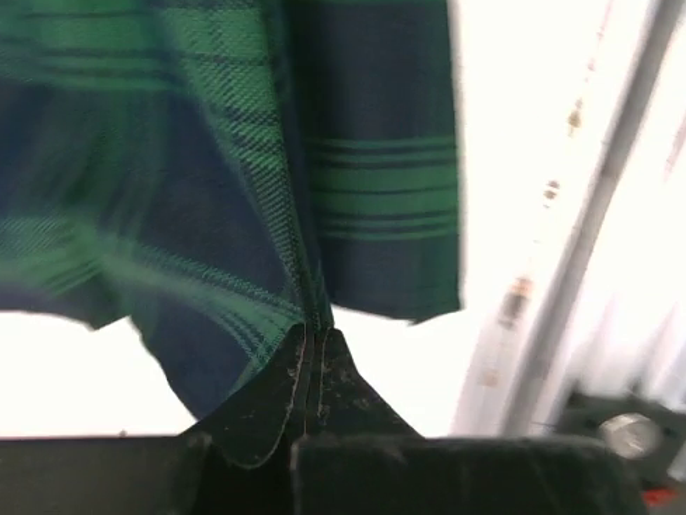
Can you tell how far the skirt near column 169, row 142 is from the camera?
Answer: 18.4 cm from the camera.
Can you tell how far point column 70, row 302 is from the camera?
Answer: 21.4 cm from the camera.
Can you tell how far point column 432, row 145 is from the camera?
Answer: 18.6 cm from the camera.
